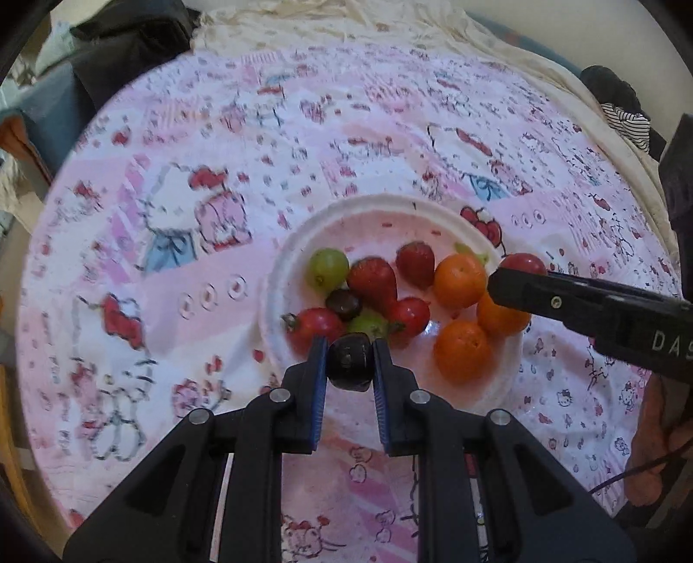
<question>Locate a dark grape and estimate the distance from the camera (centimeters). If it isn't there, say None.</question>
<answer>348,359, 10.8 centimetres</answer>
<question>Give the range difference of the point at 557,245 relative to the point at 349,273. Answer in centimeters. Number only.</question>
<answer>4.7</answer>
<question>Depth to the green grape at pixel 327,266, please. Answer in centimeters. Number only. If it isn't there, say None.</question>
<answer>17.9</answer>
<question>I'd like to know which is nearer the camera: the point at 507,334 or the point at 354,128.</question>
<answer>point at 507,334</answer>
